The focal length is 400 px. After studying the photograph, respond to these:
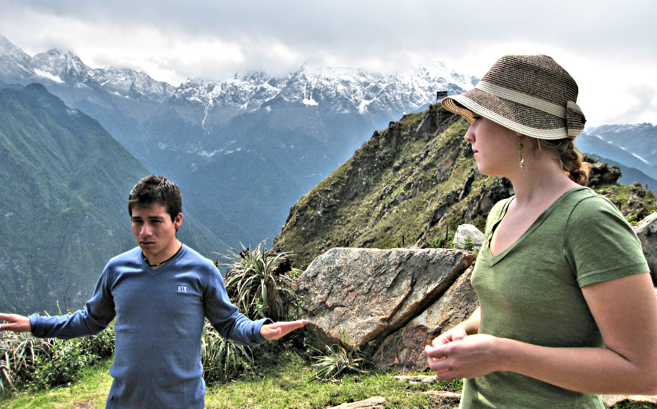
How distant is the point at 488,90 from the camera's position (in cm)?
163

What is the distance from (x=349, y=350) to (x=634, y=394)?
5.57m

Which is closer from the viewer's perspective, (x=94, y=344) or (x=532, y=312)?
(x=532, y=312)

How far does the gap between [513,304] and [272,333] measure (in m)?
1.49

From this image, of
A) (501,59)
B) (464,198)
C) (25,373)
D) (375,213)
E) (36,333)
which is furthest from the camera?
(375,213)

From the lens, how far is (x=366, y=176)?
6266 centimetres

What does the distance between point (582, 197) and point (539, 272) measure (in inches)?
11.1

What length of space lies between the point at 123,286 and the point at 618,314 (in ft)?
8.63

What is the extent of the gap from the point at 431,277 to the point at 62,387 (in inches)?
240

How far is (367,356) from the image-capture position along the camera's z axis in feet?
20.7

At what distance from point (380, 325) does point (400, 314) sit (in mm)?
369

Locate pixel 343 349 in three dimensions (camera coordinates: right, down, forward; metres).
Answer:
(0.24, 2.32, 6.32)

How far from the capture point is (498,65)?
164 cm

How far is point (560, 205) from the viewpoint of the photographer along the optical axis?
1.35m

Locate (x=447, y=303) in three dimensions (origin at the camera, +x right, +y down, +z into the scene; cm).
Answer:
(183, 153, 609)

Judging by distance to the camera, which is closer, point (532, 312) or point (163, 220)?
point (532, 312)

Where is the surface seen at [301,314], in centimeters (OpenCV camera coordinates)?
(-49, 201, 724)

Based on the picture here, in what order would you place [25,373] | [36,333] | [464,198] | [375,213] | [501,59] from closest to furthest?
[501,59], [36,333], [25,373], [464,198], [375,213]

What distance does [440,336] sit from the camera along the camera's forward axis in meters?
1.72

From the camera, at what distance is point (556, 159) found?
151cm

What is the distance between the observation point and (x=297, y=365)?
6668 mm

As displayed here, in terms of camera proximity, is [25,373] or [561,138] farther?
[25,373]

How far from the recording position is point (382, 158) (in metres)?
62.9
